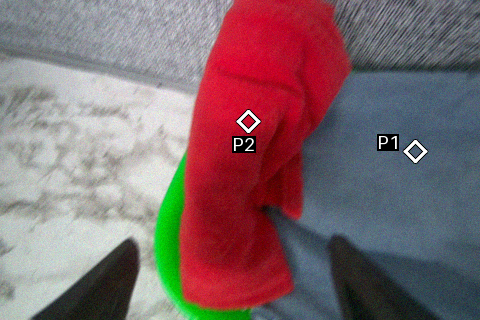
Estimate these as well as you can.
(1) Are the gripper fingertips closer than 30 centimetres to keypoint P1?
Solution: Yep.
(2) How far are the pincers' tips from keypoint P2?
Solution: 7.1 centimetres.
